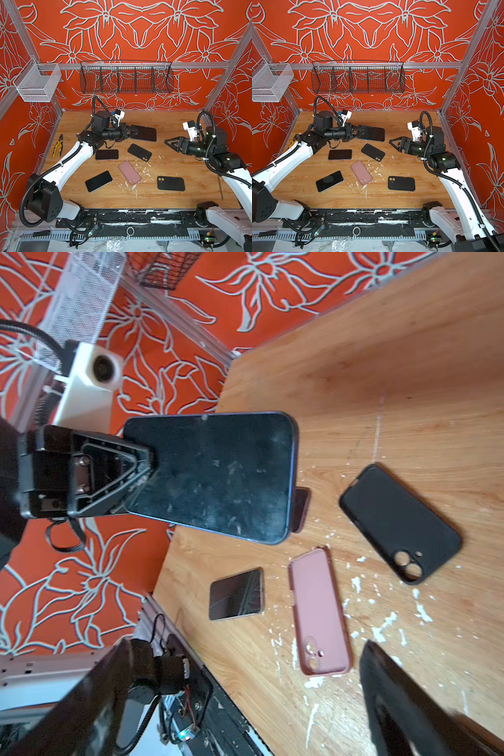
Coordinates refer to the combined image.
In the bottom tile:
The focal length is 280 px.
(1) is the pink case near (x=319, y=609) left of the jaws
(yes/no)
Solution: no
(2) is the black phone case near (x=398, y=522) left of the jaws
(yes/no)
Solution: no
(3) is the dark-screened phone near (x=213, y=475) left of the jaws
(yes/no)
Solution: yes
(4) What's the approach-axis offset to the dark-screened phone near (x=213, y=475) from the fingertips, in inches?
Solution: about 4.2 inches
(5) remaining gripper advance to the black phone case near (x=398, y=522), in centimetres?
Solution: about 23.2 centimetres
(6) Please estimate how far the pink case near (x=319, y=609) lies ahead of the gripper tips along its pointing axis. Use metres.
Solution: about 0.221 metres
